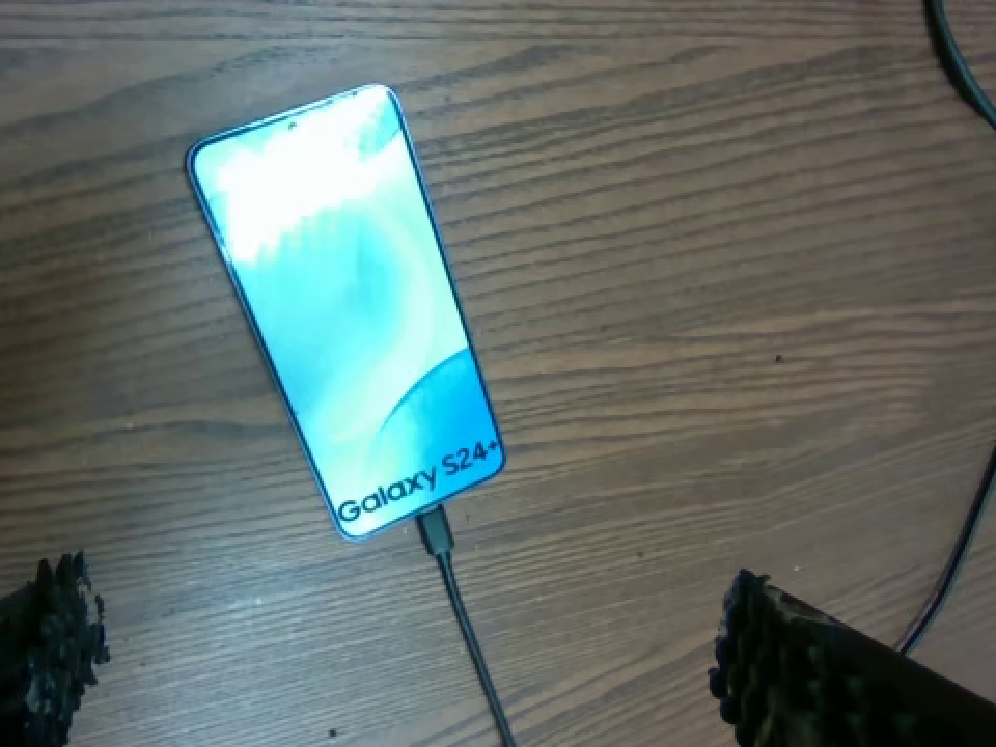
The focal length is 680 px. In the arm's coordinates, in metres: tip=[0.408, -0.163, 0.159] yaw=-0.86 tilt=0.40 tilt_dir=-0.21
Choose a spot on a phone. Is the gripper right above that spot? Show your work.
Phone: at (310, 187)
Going straight down, the gripper lands at: (262, 372)
Error right in the picture ≈ 0.018 m
Error up in the picture ≈ 0.066 m
Picture right, in the arm's axes = (cos(yaw), sin(yaw)) = (cos(-0.86), sin(-0.86)) = (0.652, -0.758)
Picture up, in the arm's axes = (-sin(yaw), cos(yaw)) = (0.758, 0.652)
Move = error right × picture right + error up × picture up = 0.018 × (0.652, -0.758) + 0.066 × (0.758, 0.652) = (0.062, 0.029) m
Goal = tip + move = (0.408, -0.163) + (0.062, 0.029) = (0.470, -0.134) m
Distance to move = √(0.062² + 0.029²) = 0.068 m
Lined up (within 0.02 m)? 0.068 ≥ 0.02, so no
